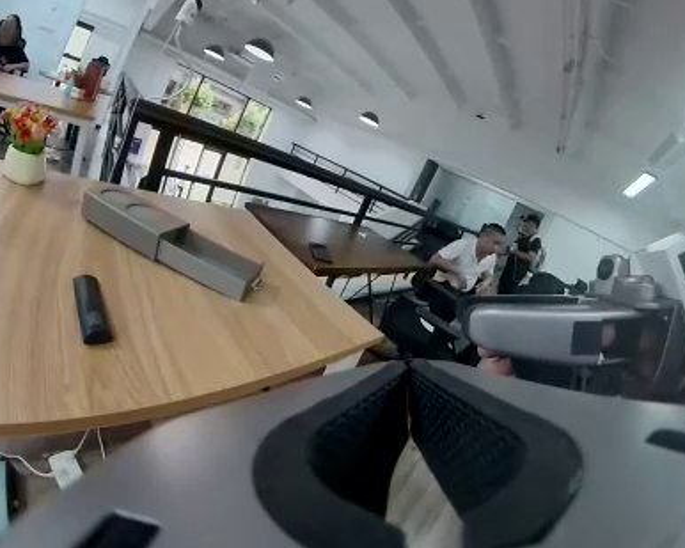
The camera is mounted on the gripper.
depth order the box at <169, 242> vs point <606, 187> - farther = Point <606, 187>
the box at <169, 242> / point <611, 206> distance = 6.40m
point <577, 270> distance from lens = 4.07m
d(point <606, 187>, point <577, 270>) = 1.84m
